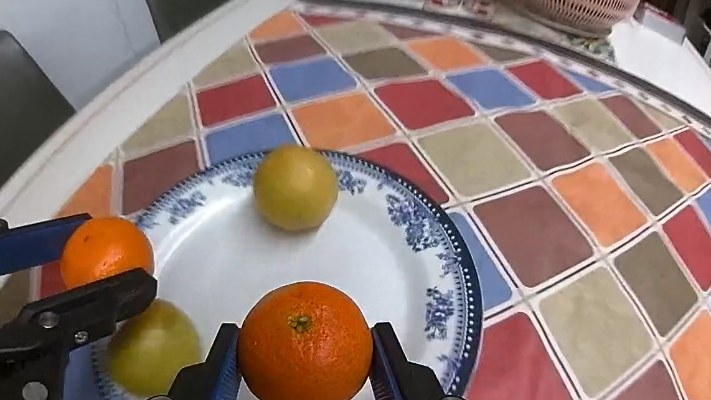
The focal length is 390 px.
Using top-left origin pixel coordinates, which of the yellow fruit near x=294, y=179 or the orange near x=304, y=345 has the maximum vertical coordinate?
the orange
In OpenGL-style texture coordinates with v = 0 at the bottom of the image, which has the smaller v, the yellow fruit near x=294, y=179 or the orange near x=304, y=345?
the orange
